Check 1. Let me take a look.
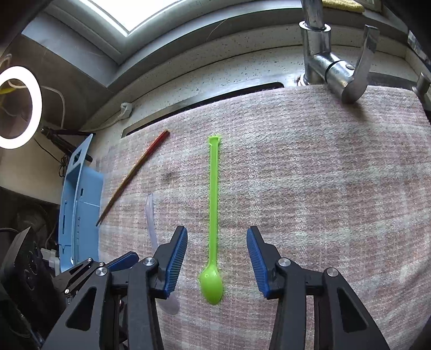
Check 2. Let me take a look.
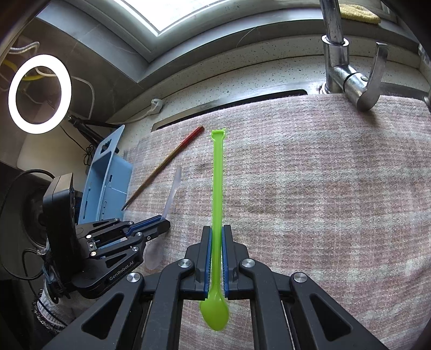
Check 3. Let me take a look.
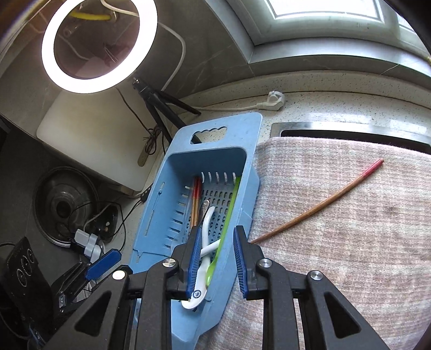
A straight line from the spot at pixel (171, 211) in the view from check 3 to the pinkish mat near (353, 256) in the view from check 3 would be 30 cm long.
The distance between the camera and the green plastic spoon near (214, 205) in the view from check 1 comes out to 16 cm.
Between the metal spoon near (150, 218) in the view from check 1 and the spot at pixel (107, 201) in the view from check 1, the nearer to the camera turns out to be the metal spoon near (150, 218) in the view from check 1.
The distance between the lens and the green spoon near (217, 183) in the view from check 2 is 13 cm.
